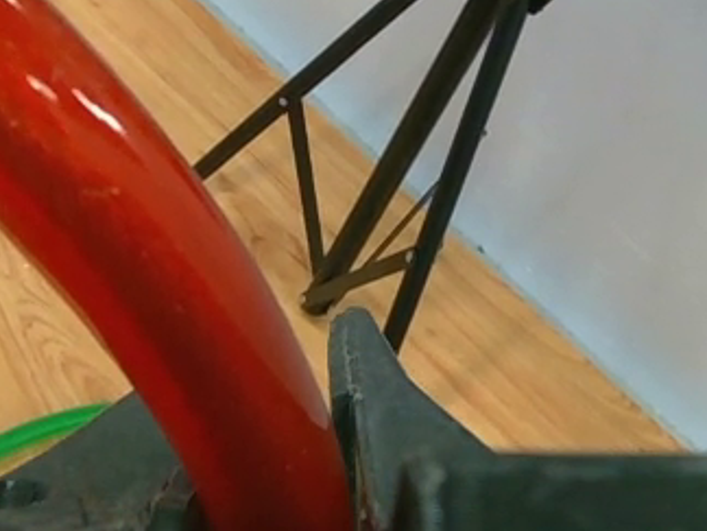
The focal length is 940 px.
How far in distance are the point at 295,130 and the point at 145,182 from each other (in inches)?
20.05

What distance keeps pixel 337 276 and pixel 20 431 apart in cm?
21.6

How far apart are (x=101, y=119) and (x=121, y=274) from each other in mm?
11

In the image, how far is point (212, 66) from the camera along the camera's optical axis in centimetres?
78.7

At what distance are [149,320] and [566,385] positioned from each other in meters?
0.663

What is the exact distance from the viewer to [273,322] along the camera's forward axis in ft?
0.246

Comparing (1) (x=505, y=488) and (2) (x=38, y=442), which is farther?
(2) (x=38, y=442)

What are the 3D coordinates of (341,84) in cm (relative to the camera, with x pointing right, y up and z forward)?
(-1.1, 15.8, 80.6)

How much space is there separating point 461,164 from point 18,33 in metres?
0.424

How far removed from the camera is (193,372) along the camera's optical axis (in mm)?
71

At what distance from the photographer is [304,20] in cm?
80.3

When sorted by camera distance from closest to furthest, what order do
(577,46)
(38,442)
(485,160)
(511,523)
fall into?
(511,523)
(38,442)
(577,46)
(485,160)

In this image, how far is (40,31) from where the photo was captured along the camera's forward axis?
0.061m

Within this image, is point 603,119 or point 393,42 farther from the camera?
point 393,42

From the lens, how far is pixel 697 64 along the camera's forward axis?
2.012 feet

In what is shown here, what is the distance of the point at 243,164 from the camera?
72.3cm

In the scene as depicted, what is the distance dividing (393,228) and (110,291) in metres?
0.669

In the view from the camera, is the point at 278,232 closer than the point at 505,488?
No

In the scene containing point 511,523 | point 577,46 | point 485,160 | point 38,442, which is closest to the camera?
point 511,523

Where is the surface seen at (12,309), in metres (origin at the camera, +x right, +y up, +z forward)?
(-0.207, -0.026, 0.566)

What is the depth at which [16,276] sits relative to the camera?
1.911 feet

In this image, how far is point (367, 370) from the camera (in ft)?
0.360

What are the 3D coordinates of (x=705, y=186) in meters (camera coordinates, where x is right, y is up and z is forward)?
(0.241, 0.054, 0.642)
